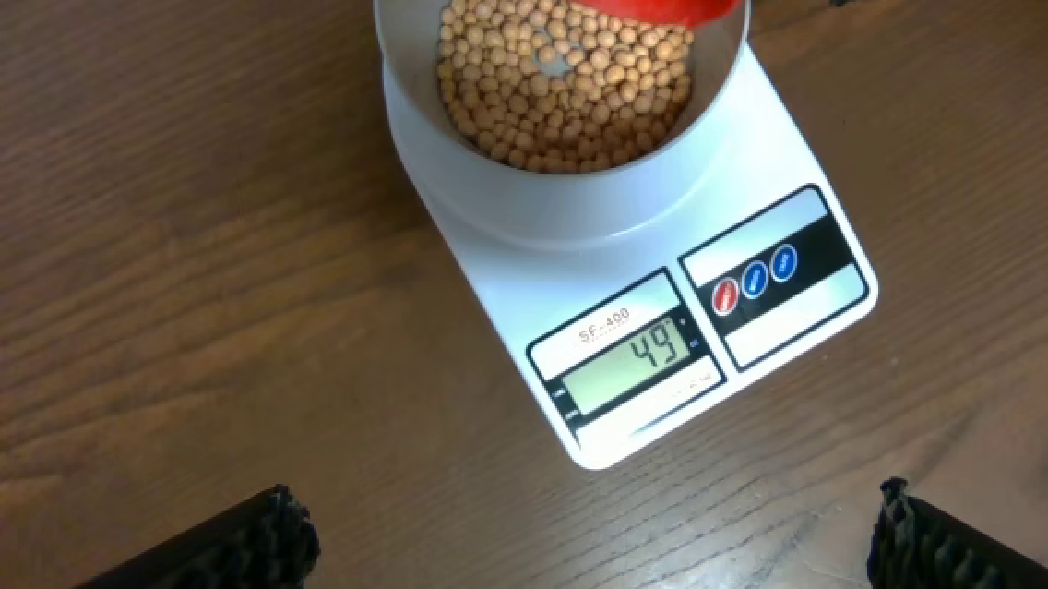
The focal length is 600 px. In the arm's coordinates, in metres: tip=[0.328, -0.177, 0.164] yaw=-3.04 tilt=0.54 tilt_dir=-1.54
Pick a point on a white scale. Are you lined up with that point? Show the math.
White scale: at (702, 355)
Spot straight below the gripper: (575, 432)
Error right in the picture: about 0.053 m
Error up in the picture: about 0.032 m
Picture right, in the arm's axes = (cos(yaw), sin(yaw)) = (cos(-3.04), sin(-3.04)) = (-0.995, -0.101)
Picture up, in the arm's axes = (-sin(yaw), cos(yaw)) = (0.101, -0.995)
Move = error right * picture right + error up * picture up = 0.053 * (-0.995, -0.101) + 0.032 * (0.101, -0.995) = (-0.050, -0.037) m
New position = tip + move = (0.328, -0.177) + (-0.050, -0.037) = (0.278, -0.214) m
Length of the move = sqrt((-0.050)^2 + (-0.037)^2) = 0.062 m
Lined up (within 0.02 m)? 0.062 >= 0.02, so no
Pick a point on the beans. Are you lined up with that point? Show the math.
Beans: at (563, 78)
Spot straight below the gripper: (575, 432)
Error right in the picture: about -0.005 m
Error up in the picture: about 0.135 m
Picture right, in the arm's axes = (cos(yaw), sin(yaw)) = (cos(-3.04), sin(-3.04)) = (-0.995, -0.101)
Picture up, in the arm's axes = (-sin(yaw), cos(yaw)) = (0.101, -0.995)
Move = error right * picture right + error up * picture up = -0.005 * (-0.995, -0.101) + 0.135 * (0.101, -0.995) = (0.019, -0.134) m
New position = tip + move = (0.328, -0.177) + (0.019, -0.134) = (0.347, -0.311) m
Length of the move = sqrt(0.019^2 + (-0.134)^2) = 0.135 m
Lined up (within 0.02 m)? 0.135 >= 0.02, so no
